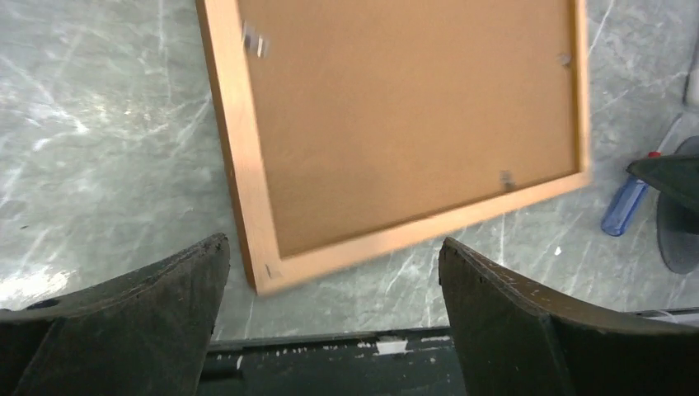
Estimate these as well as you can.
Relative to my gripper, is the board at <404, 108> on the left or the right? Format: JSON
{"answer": "right"}
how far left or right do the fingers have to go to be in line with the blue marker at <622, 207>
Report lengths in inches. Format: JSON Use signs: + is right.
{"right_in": 12.5}
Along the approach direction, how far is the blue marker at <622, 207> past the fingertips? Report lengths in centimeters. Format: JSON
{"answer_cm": 16.9}
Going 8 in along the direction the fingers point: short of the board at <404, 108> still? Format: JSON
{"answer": false}
